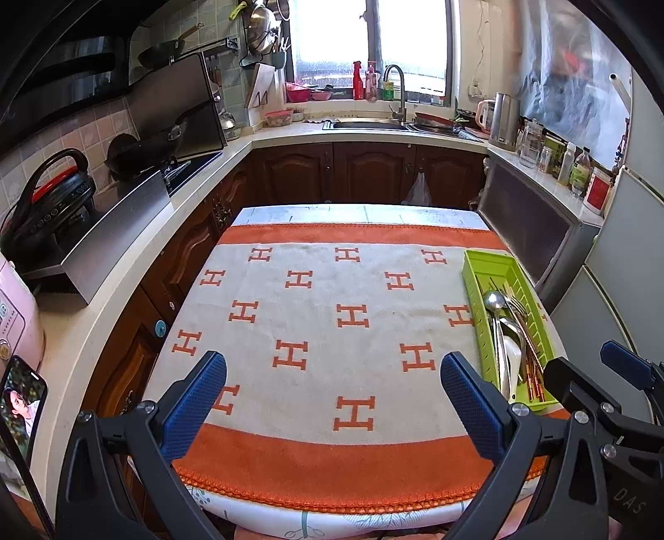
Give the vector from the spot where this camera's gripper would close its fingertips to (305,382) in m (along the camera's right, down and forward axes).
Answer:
(-0.031, 0.094, 0.179)

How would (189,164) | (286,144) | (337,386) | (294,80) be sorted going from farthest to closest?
(294,80) > (286,144) > (189,164) > (337,386)

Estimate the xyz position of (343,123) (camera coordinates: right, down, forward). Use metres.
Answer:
(0.069, -0.835, 1.167)

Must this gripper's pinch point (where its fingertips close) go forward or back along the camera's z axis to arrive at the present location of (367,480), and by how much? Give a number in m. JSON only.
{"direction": "forward", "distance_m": 0.083}

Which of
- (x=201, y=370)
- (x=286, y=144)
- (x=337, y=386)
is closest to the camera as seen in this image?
(x=201, y=370)

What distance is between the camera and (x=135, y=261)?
360mm

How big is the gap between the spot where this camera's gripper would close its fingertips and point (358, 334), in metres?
0.238

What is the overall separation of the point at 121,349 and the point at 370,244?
20.82 inches

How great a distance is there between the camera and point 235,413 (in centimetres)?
27.5

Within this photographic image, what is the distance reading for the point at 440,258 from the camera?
478mm

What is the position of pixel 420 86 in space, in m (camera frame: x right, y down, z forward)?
(0.584, -1.265, 1.221)

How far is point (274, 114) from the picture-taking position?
1.156m

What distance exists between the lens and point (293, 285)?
43.7 cm

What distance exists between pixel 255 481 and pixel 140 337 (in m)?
0.356

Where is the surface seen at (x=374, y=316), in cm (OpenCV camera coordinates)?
(6.7, 5.2, 38.4)

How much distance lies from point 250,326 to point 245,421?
0.494 feet

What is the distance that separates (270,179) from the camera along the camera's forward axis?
1067 millimetres

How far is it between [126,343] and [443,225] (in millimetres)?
733

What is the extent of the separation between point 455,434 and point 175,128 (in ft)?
3.155

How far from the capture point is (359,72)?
113.5cm

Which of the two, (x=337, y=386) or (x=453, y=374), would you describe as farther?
(x=337, y=386)

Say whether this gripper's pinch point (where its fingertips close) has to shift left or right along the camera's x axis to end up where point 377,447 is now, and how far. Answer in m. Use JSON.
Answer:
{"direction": "right", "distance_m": 0.053}

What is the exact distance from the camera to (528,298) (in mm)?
341

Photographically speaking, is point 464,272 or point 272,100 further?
point 272,100

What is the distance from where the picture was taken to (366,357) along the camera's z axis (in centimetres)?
33.3

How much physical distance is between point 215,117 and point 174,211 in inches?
22.53

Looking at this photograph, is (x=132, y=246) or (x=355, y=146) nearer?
(x=132, y=246)
